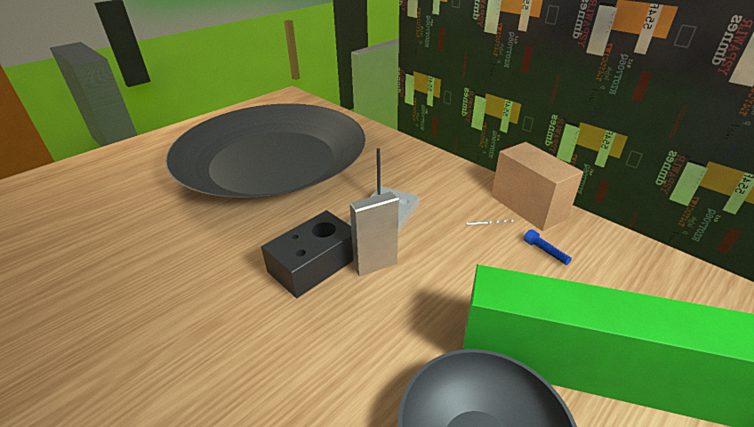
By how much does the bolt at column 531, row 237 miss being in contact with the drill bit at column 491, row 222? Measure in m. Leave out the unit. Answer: 0.030
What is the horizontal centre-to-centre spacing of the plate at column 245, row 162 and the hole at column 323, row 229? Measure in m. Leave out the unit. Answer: 0.220
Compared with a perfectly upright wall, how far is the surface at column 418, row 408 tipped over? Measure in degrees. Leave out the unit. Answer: 48
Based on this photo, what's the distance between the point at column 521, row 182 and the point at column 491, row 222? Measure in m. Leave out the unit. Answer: 0.056
